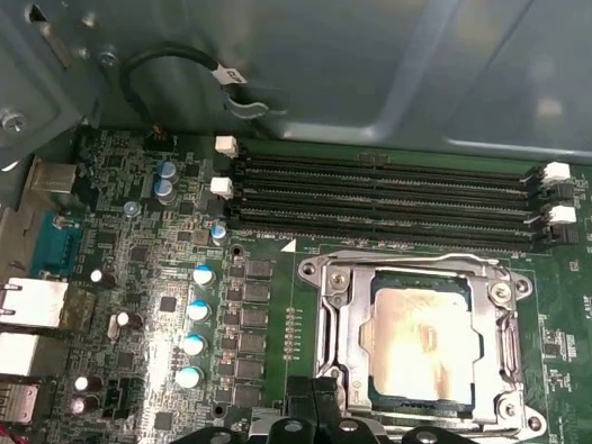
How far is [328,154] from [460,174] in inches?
2.48

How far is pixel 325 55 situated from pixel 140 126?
97 mm

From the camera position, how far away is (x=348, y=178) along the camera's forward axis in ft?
0.686

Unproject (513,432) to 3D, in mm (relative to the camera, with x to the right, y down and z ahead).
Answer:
(86, 83, 176)

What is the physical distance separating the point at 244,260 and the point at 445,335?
0.089 metres

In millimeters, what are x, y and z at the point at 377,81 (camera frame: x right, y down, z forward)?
(32, -55, 177)

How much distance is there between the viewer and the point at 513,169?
0.216 meters

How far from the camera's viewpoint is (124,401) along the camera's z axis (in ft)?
0.571

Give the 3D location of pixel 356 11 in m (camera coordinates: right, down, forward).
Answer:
(0.019, -0.068, 0.144)

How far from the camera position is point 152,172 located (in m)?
0.208

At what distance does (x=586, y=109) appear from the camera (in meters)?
0.181

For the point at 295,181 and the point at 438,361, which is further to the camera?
the point at 295,181

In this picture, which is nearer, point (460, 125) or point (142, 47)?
point (142, 47)

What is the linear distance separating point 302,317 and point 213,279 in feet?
0.135

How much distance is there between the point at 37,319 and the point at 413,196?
0.162 m

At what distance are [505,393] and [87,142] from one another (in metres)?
0.214

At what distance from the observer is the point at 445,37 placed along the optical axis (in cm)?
15.0

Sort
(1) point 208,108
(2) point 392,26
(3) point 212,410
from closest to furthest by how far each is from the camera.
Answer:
(2) point 392,26 < (3) point 212,410 < (1) point 208,108

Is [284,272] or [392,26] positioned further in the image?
[284,272]

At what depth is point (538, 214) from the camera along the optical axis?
19.8 cm

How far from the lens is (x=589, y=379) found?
0.614ft

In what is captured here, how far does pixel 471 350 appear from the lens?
18.2cm

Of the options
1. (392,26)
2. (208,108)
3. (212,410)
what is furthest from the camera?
(208,108)
